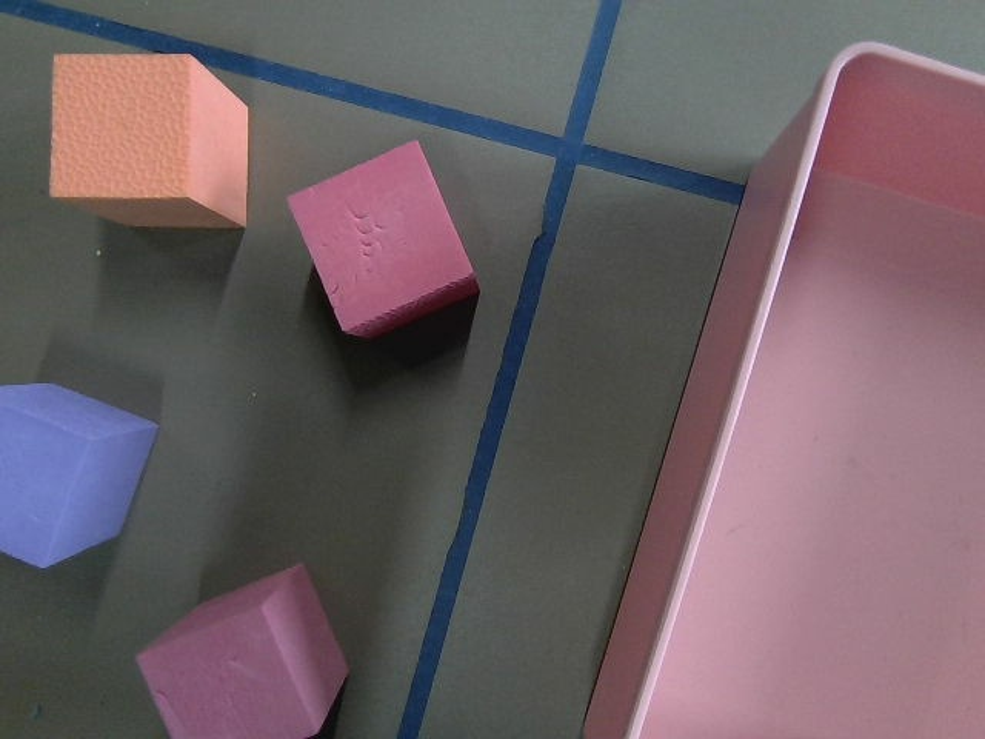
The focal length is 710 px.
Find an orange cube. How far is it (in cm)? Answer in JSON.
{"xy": [148, 131], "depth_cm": 29.6}
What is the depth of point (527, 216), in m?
0.350
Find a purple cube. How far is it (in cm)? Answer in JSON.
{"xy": [73, 450], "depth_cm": 29.8}
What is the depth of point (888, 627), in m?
0.345
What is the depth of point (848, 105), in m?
0.282
